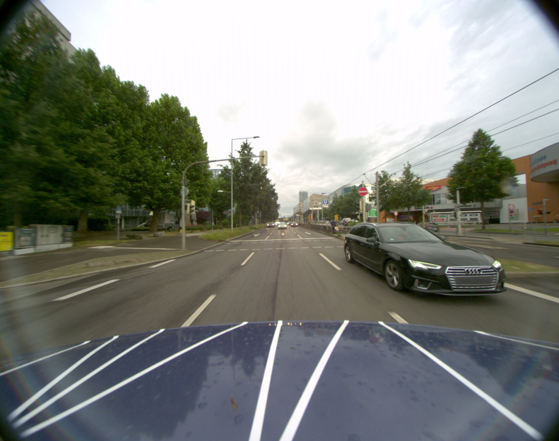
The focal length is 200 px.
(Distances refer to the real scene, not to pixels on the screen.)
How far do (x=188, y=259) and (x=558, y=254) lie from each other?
1741cm

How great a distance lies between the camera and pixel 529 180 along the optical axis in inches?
1971

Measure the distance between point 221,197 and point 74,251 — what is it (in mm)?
33715

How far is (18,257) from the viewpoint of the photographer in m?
9.44

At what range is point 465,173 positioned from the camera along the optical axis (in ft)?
88.6

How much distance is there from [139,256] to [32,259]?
411cm

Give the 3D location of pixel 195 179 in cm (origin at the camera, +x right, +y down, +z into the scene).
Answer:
(-1064, -542, 2460)

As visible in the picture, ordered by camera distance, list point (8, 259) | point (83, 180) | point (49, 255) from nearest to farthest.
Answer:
point (8, 259) < point (49, 255) < point (83, 180)

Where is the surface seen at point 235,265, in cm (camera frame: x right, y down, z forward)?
(-181, 171, 790)

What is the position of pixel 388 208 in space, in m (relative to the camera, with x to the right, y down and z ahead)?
(26.32, -3.54, 47.66)

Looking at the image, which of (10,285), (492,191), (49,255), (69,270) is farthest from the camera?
(492,191)

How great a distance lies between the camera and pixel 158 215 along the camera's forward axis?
24.2 m

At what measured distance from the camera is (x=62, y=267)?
25.7ft

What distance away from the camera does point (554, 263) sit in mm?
7381

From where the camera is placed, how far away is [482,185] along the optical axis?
25.7m

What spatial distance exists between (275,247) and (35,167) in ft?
41.0

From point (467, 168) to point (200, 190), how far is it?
117 ft

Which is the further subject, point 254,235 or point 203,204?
point 203,204

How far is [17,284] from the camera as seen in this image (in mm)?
6013

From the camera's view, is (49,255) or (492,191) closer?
(49,255)

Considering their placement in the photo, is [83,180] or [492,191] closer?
[83,180]

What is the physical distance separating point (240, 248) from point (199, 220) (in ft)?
198

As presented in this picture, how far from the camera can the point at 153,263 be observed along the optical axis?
857 centimetres
